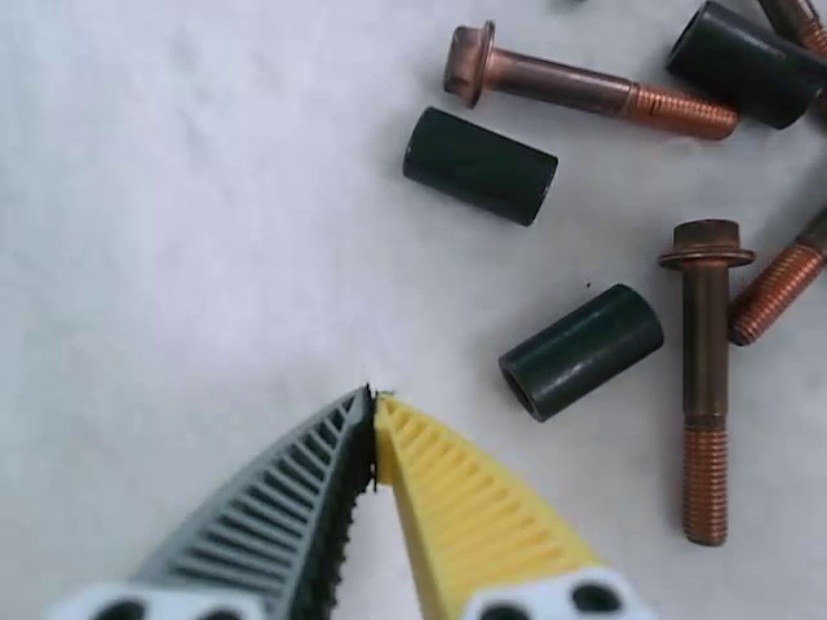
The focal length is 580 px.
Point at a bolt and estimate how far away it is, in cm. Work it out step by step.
Position in the image: (704, 375)
Endpoints: (682, 516), (711, 220)
Span in pixels = √((711 - 682)² + (516 - 220)²) = 297 px
Physical span ≈ 7.4 cm
Depth = focal length × physical span / span in pixels = 580 × 7.4 / 297 = 14.5 cm
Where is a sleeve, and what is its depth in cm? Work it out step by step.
Position in the image: (582, 353)
Endpoints: (562, 318), (604, 383)
Span in pixels = √((604 - 562)² + (383 - 318)²) = 77 px
Physical span ≈ 1.9 cm
Depth = focal length × physical span / span in pixels = 580 × 1.9 / 77 = 14.3 cm
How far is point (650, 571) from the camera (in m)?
0.14
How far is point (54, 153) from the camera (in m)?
0.17
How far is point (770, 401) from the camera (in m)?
0.15
